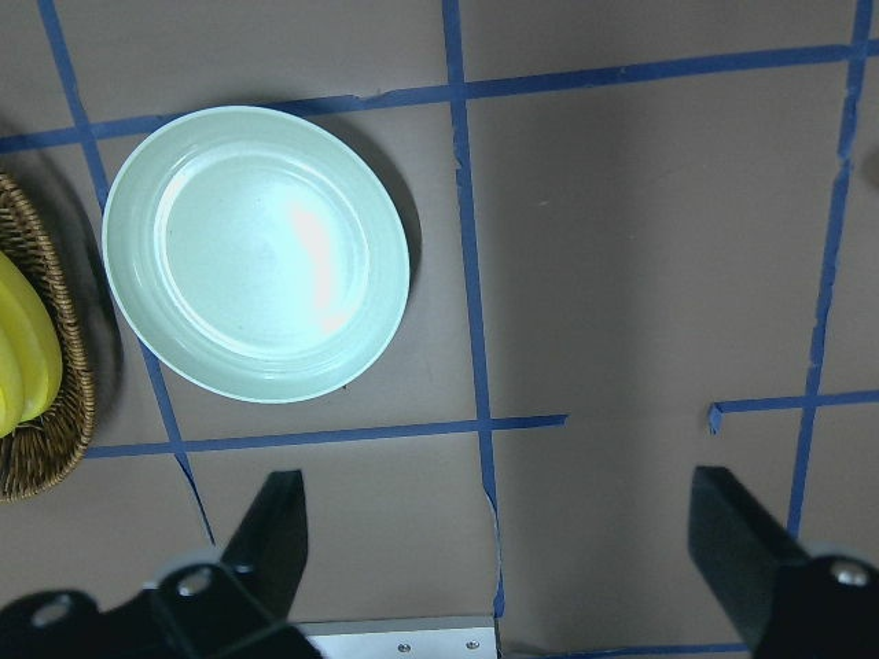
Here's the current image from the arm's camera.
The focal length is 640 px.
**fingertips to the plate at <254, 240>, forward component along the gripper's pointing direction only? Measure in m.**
0.274 m

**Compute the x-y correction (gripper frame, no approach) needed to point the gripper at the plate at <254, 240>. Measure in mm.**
146 mm left, 40 mm up

